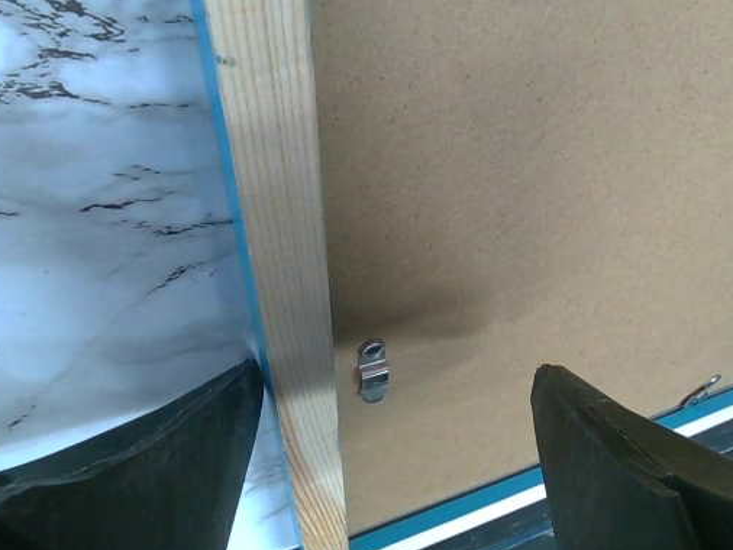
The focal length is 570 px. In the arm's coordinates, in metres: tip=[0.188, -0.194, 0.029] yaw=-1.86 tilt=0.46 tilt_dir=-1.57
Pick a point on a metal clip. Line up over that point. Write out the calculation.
Metal clip: at (373, 366)
Going straight down, the gripper lands at: (374, 336)
Offset right in the picture ~ -0.002 m
Offset up in the picture ~ -0.011 m
Picture right, in the arm's axes = (cos(yaw), sin(yaw)) = (cos(-1.86), sin(-1.86)) = (-0.285, -0.958)
Picture up, in the arm's axes = (-sin(yaw), cos(yaw)) = (0.958, -0.285)
Move = offset right * picture right + offset up * picture up = -0.002 * (-0.285, -0.958) + (-0.011) * (0.958, -0.285) = (-0.010, 0.005) m
New position = tip + move = (0.188, -0.194) + (-0.010, 0.005) = (0.178, -0.189) m
Length of the move = sqrt((-0.010)**2 + 0.005**2) = 0.011 m
Already lined up (within 0.02 m)? 0.011 < 0.02, so yes
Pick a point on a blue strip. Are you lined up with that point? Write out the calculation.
Blue strip: at (488, 495)
Going straight down, the gripper lands at: (374, 336)
Offset right in the picture ~ 0.045 m
Offset up in the picture ~ -0.119 m
Picture right, in the arm's axes = (cos(yaw), sin(yaw)) = (cos(-1.86), sin(-1.86)) = (-0.285, -0.958)
Picture up, in the arm's axes = (-sin(yaw), cos(yaw)) = (0.958, -0.285)
Move = offset right * picture right + offset up * picture up = 0.045 * (-0.285, -0.958) + (-0.119) * (0.958, -0.285) = (-0.127, -0.009) m
New position = tip + move = (0.188, -0.194) + (-0.127, -0.009) = (0.061, -0.203) m
Length of the move = sqrt((-0.127)**2 + (-0.009)**2) = 0.127 m
Lined up (within 0.02 m)? 0.127 >= 0.02, so no
